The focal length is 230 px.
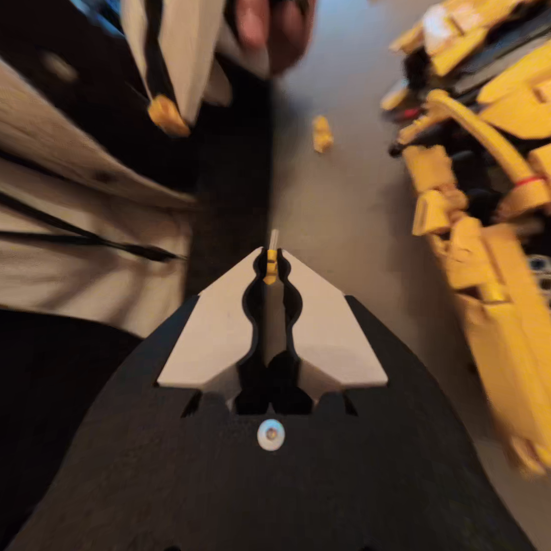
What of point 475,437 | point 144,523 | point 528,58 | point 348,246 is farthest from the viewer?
point 348,246

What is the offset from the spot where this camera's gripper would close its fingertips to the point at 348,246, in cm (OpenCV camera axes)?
(5.8, -0.8, 2.8)

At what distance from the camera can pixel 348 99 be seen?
0.692 ft

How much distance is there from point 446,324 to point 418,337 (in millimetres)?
17

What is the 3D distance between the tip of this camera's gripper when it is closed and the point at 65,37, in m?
0.261

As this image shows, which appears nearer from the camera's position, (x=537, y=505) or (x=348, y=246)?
(x=537, y=505)

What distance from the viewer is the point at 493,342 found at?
0.091 meters

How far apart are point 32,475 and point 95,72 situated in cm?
33.6

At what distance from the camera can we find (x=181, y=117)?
10.2 centimetres

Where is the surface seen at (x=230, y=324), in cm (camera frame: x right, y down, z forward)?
(-1.6, 1.7, 8.2)

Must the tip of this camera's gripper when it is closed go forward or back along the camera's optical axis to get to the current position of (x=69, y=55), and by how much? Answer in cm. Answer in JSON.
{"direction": "forward", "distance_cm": 4.6}

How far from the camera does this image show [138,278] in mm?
272

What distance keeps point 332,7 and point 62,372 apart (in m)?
0.446

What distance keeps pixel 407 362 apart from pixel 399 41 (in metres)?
0.208

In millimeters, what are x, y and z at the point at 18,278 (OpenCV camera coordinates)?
(-214, 3, 192)

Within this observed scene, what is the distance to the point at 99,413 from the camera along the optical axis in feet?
0.188

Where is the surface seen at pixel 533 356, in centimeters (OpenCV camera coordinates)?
(9.2, 2.9, 8.3)

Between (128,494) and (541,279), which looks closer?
(128,494)

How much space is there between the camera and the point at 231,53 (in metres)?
0.114

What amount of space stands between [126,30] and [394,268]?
197 mm

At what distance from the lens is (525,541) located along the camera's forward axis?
0.040 meters

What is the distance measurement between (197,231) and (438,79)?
0.753 feet

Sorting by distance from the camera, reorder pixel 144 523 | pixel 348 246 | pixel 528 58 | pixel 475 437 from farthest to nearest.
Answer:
pixel 348 246 > pixel 475 437 > pixel 528 58 > pixel 144 523

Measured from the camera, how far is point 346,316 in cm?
8.5

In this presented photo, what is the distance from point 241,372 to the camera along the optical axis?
69mm

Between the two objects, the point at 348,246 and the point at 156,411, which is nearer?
the point at 156,411

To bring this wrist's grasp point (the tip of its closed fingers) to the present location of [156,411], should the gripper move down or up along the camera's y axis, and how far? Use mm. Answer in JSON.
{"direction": "down", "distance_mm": 49}
